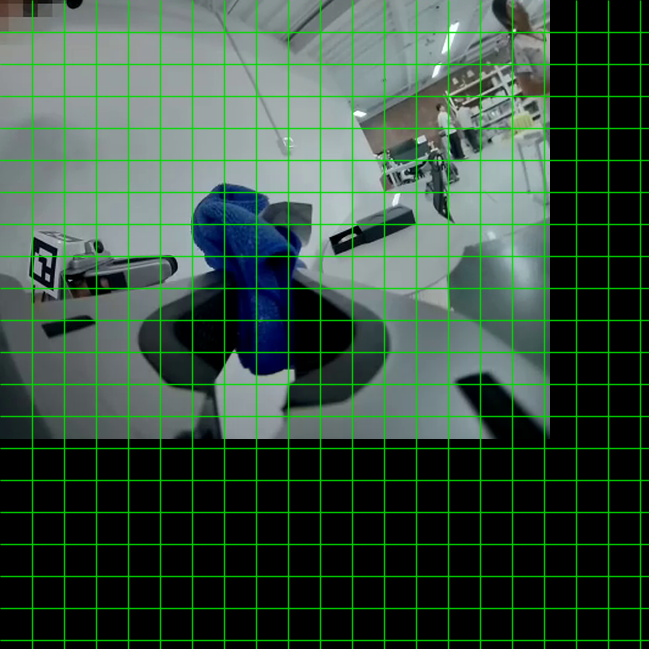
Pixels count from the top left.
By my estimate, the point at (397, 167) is 3.49 m from the camera.
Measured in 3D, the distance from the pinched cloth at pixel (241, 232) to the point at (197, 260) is 0.51 m.
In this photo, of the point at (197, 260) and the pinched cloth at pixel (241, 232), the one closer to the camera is the pinched cloth at pixel (241, 232).
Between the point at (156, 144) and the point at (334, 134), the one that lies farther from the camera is the point at (334, 134).
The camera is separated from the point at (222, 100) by 0.70 m.
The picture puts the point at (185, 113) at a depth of 0.57 m.
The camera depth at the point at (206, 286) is 0.08 m.
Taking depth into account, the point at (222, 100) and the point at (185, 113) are 0.22 m apart.
